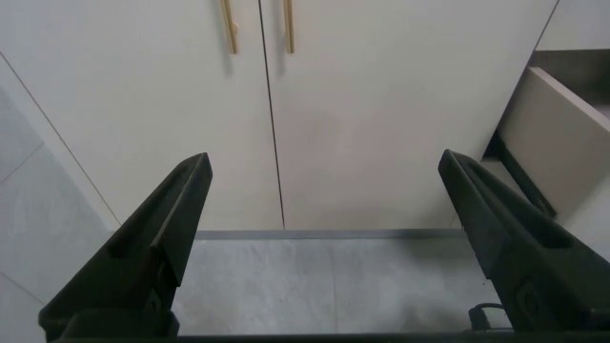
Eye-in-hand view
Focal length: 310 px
depth of point [38, 69] ... 460 millimeters
Distance (point [165, 101], point [41, 191]) ... 300 millimeters
point [165, 101] camera depth ... 501 millimeters
farther object (point [41, 191] | point [228, 218]) ... point [228, 218]
